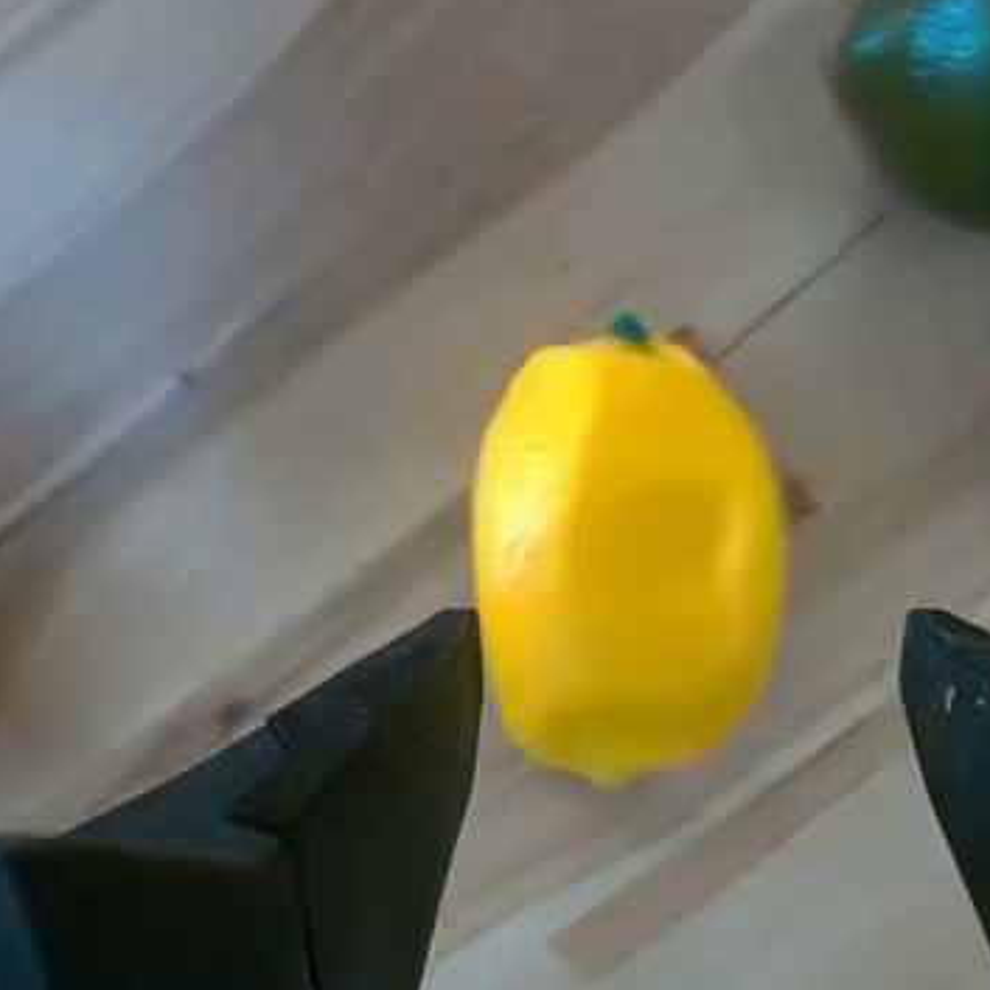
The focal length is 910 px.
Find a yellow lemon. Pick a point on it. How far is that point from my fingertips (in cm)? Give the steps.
Where the fingertips would meet: pixel (704, 657), depth ≈ 11.0 cm
Yellow lemon: pixel (629, 548), depth ≈ 12.1 cm
Ahead = object depth − fingertip depth = 12.1 − 11.0 = 1.1 cm
Right of the fingertips ≈ -0.9 cm
Down from the fingertips ≈ -1.2 cm
Straight-line distance = √(ahead² + right² + down²) = √(1.1² + (-0.9)² + (-1.2)²) = 1.9 cm
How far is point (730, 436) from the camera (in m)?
0.126
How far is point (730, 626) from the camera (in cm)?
12.6
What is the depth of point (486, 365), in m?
0.153
